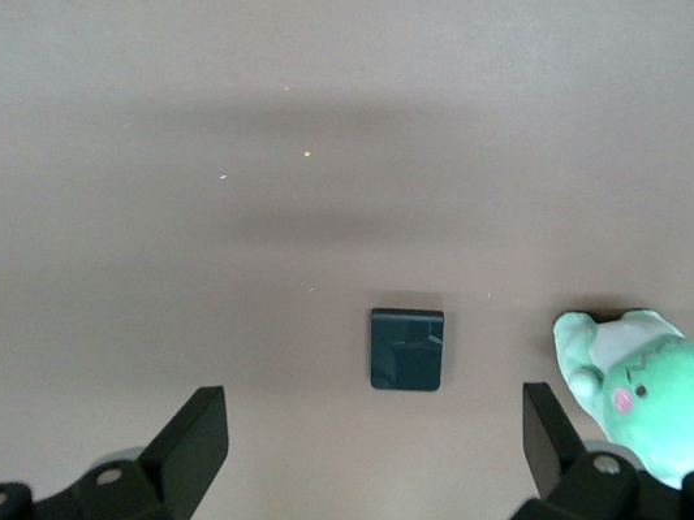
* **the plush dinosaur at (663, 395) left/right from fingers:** Right 18.4 cm.
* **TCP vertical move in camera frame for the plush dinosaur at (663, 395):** Down.
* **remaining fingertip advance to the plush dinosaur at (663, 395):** 16.2 cm.
